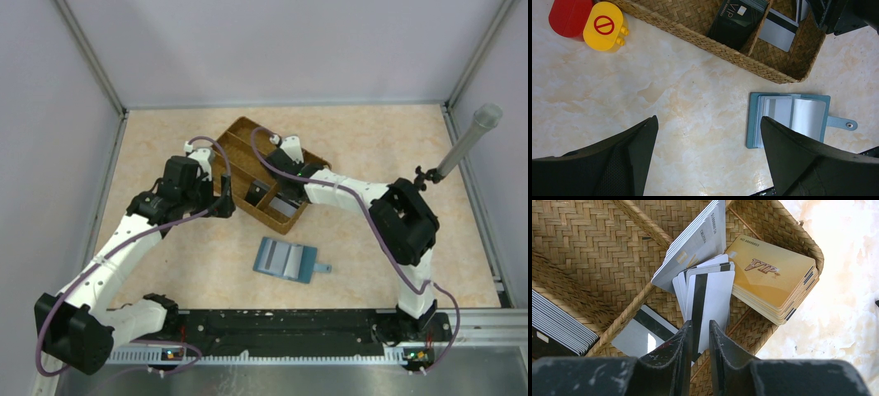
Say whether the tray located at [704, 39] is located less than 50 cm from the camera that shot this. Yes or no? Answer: Yes.
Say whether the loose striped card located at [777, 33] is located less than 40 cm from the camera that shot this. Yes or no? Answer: Yes.
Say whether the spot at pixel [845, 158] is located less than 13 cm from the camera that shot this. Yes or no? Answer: Yes.
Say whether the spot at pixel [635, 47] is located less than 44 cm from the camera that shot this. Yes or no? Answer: Yes.
